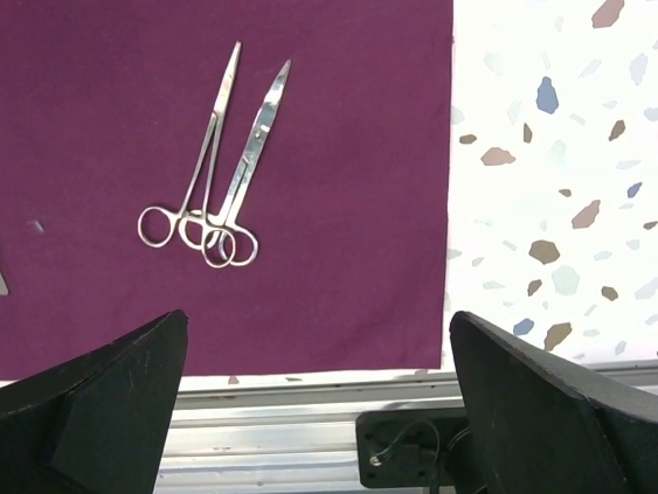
> From the camera, how far is pixel (244, 92)?
A. 11.1 inches
B. 19.7 inches
C. 34.9 inches
A. 11.1 inches
> Find the distance between pixel (427, 75) and the camera.
A. 7.7 inches
B. 10.9 inches
C. 15.6 inches
D. 5.4 inches
B. 10.9 inches
> What distance separates pixel (149, 245) from pixel (81, 329)?
A. 3.6 inches
B. 12.1 inches
C. 5.4 inches
D. 8.1 inches
A. 3.6 inches
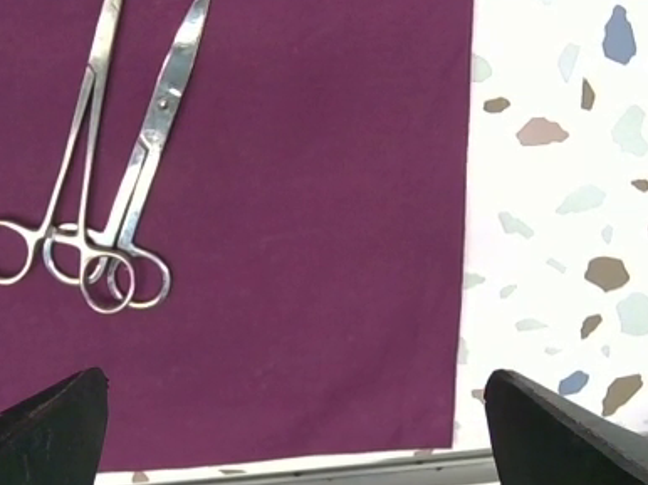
> From the camera, how far is pixel (318, 328)?
A. 39.1 inches
B. 11.7 inches
C. 21.4 inches
D. 71.4 inches
B. 11.7 inches
> Find the distance between pixel (153, 406) and the camera.
A. 12.1 inches
B. 7.7 inches
A. 12.1 inches
> What distance separates pixel (276, 61) from pixel (381, 465)?
A. 1.7 inches
B. 3.6 inches
C. 0.8 inches
D. 8.0 inches
D. 8.0 inches
